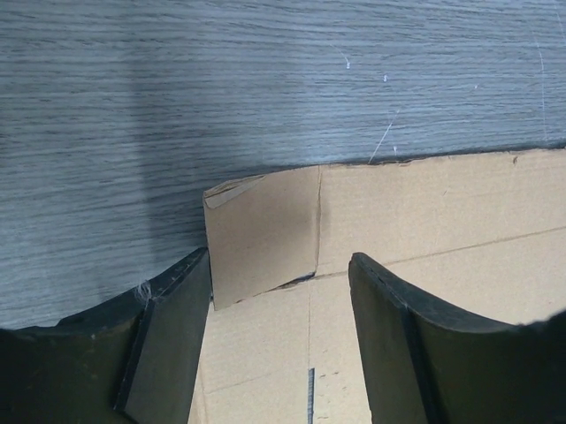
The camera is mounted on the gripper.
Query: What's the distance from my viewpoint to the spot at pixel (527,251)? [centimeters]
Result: The spot at pixel (527,251) is at a depth of 23.9 centimeters.
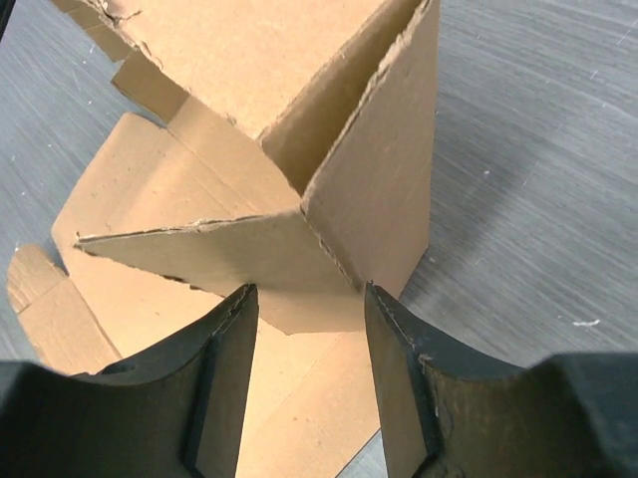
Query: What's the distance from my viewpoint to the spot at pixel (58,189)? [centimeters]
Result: The spot at pixel (58,189) is at a depth of 42.2 centimeters.
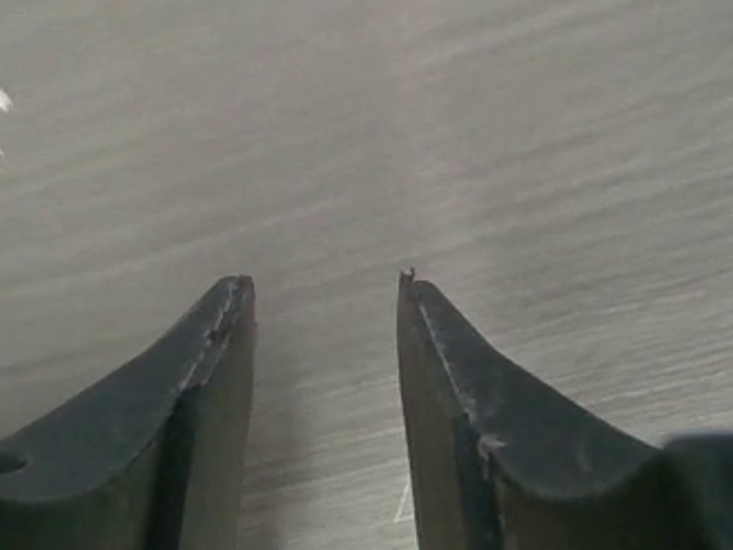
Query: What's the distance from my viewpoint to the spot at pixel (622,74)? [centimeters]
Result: The spot at pixel (622,74) is at a depth of 34.2 centimeters.
